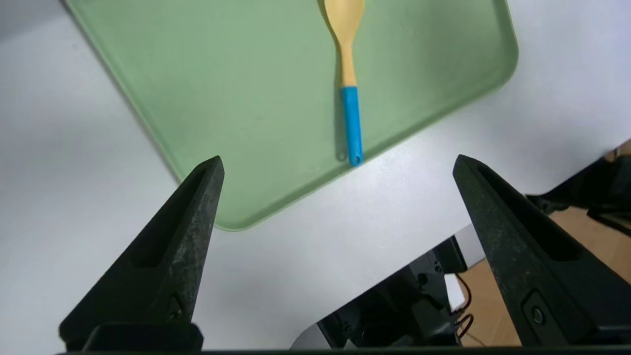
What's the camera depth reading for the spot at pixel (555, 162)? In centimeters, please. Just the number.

40.6

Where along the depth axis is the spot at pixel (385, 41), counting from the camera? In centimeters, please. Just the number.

31.6

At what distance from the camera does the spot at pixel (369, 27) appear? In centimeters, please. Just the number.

30.9

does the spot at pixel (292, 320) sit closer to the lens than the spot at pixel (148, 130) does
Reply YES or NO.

NO

